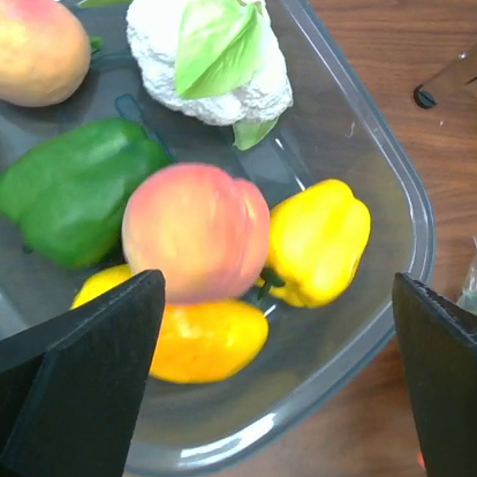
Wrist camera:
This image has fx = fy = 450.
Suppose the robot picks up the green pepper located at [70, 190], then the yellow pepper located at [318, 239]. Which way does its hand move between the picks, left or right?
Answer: Right.
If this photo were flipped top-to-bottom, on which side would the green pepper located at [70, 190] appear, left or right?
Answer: Left.
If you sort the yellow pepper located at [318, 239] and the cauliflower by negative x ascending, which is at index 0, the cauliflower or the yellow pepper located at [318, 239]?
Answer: The yellow pepper.
